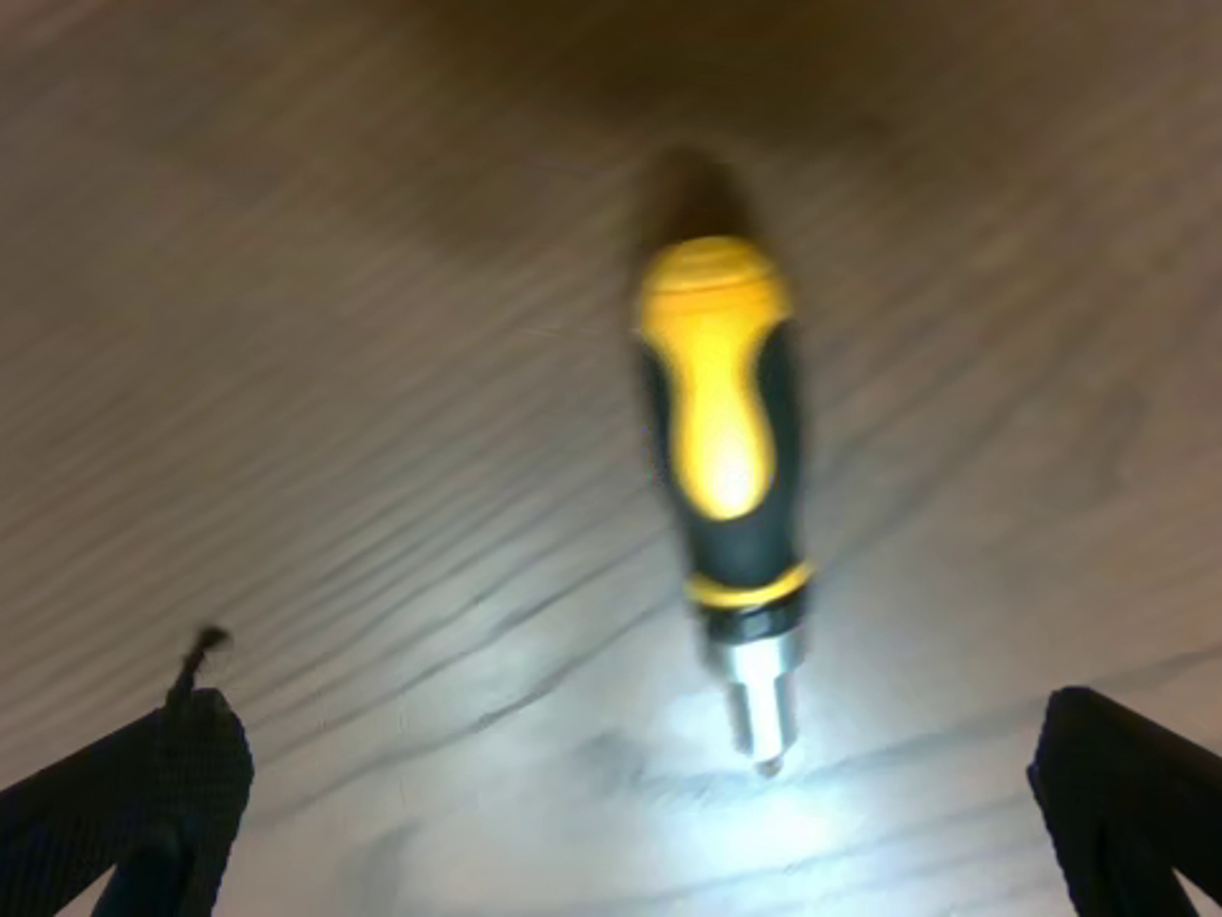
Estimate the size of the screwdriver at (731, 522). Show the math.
True span ≈ 12.9 cm
Edge pixels: (699, 154), (752, 758)
Apparent span = √((752 - 699)² + (758 - 154)²) = 606 px
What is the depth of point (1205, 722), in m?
0.191
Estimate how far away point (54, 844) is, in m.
0.064
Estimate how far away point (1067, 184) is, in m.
0.159
